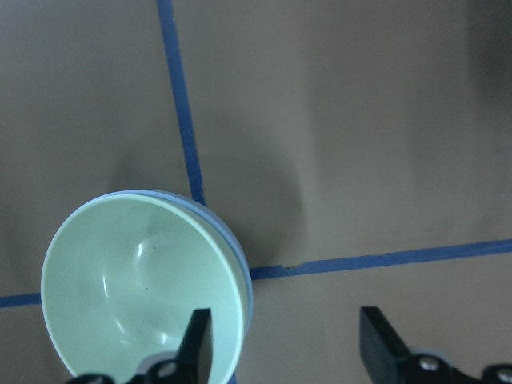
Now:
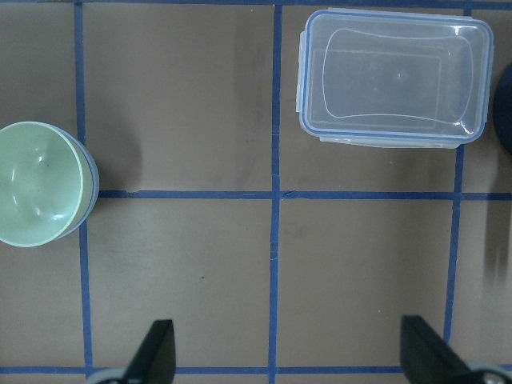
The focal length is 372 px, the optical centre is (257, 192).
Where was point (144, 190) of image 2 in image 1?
[313, 260]
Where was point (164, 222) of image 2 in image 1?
[353, 308]
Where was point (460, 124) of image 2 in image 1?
out of view
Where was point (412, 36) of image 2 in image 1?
out of view
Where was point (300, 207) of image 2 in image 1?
out of view
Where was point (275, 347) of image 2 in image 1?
out of view
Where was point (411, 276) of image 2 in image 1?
out of view
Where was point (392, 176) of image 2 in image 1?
out of view
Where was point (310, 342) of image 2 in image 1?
out of view
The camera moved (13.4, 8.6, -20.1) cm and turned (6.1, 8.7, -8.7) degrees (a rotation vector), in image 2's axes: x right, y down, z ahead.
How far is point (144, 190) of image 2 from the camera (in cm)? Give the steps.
In image 1: (313, 260)
Lens distortion: small
With the camera's turn undone = (313, 260) rotated by (-6.1, -8.7, 8.7) degrees = (243, 305)
Disparity in y = 305 - 190 = 115 px
Pixels from centre = 305 - 192 = 113 px
Depth = (focal length × move down - pixels from centre × move ahead) / disparity = (372 × 8.6 - 113 × (-20.1)) / 115 = (3199.2 - (-2271.3)) / 115 = 5470.5 / 115 = 47.6 cm
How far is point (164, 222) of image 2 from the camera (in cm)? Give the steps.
In image 1: (353, 308)
Lens distortion: small
With the camera's turn undone = (353, 308) rotated by (-6.1, -8.7, 8.7) degrees = (276, 359)
Disparity in y = 359 - 222 = 137 px
Pixels from centre = 359 - 192 = 167 px
Depth = (focal length × move down - pixels from centre × move ahead) / disparity = (372 × 8.6 - 167 × (-20.1)) / 137 = (3199.2 - (-3356.7)) / 137 = 6555.9 / 137 = 47.9 cm
